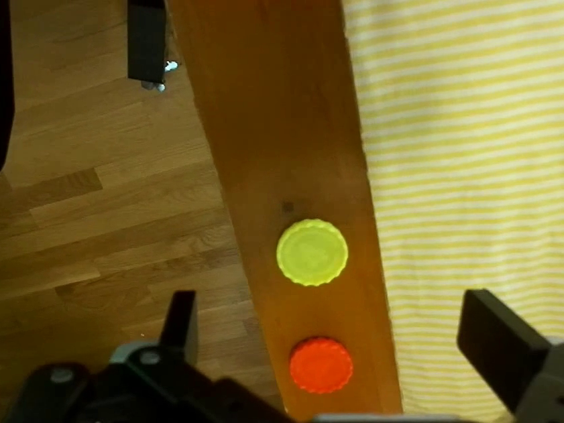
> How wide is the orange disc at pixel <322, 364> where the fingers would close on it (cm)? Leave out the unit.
3.2
